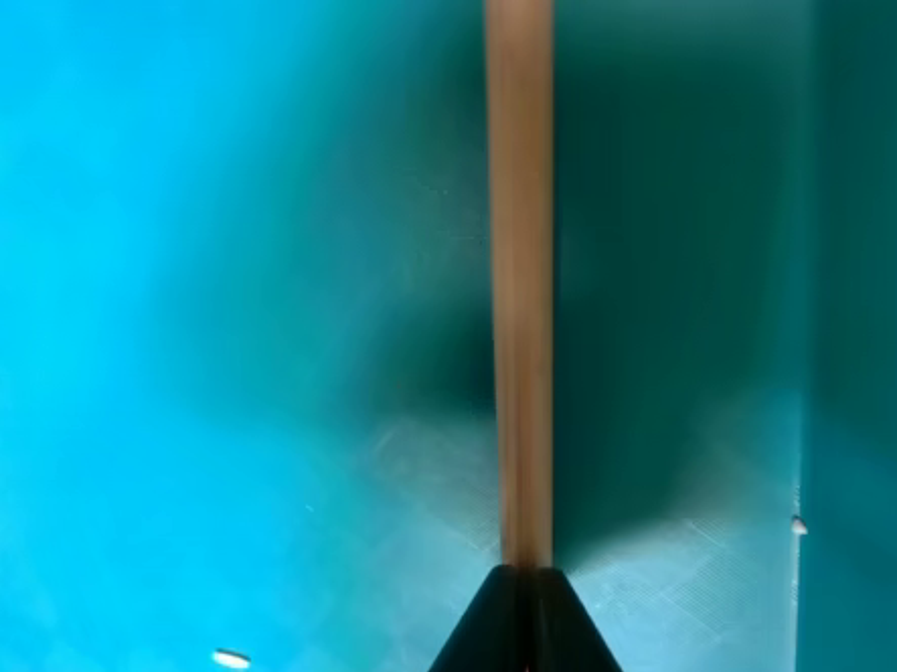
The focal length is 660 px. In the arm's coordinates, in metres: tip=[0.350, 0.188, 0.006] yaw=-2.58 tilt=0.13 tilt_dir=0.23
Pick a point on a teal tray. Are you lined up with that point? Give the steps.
Teal tray: pixel (191, 407)
Where the gripper would land: (531, 558)
Error right in the picture: about -0.056 m
Error up in the picture: about 0.021 m
Picture right, in the arm's axes = (cos(yaw), sin(yaw)) = (cos(-2.58), sin(-2.58)) = (-0.846, -0.533)
Picture up, in the arm's axes = (-sin(yaw), cos(yaw)) = (0.533, -0.846)
Move = error right * picture right + error up * picture up = -0.056 * (-0.846, -0.533) + 0.021 * (0.533, -0.846) = (0.059, 0.012) m
Goal = tip + move = (0.350, 0.188) + (0.059, 0.012) = (0.409, 0.200) m
Length of the move = sqrt(0.059^2 + 0.012^2) = 0.060 m
Lined up (within 0.02 m)? 0.060 >= 0.02, so no
